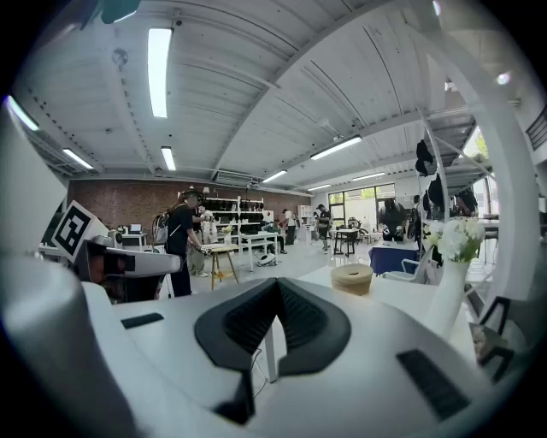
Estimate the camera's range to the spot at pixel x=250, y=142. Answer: 2.82 meters
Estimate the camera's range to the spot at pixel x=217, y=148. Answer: 2.92 meters
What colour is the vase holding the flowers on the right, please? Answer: White
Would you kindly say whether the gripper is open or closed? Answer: It looks open.
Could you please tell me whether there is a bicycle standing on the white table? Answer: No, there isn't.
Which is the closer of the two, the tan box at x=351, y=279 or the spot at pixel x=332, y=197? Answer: The tan box at x=351, y=279
